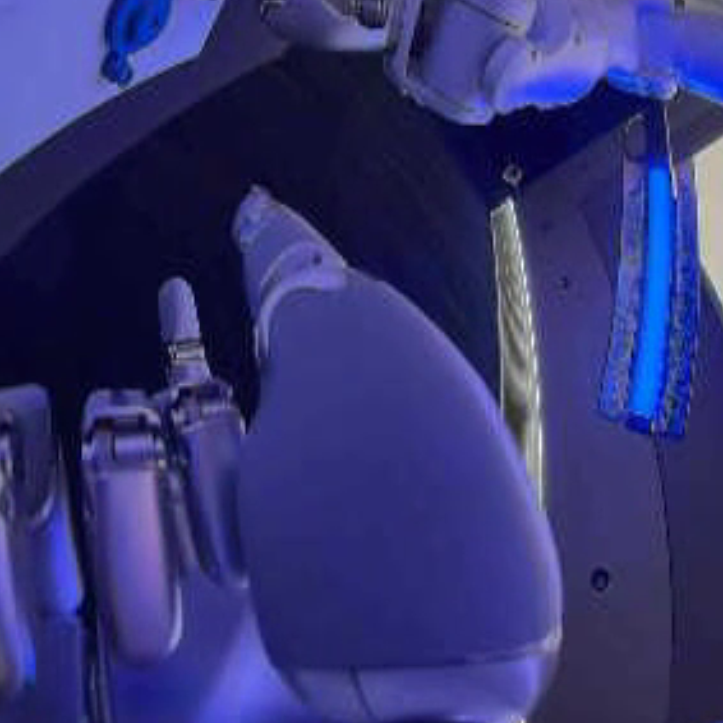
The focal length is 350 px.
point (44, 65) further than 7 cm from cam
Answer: Yep.
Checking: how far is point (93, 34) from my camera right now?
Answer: 13.8 cm.
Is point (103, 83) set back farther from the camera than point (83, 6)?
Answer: Yep.
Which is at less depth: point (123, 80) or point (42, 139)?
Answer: Point (42, 139).
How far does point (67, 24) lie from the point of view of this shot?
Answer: 11.2 cm.
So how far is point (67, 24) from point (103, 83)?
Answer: 8.2 cm.
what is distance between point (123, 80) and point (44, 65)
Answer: 7.4 cm.
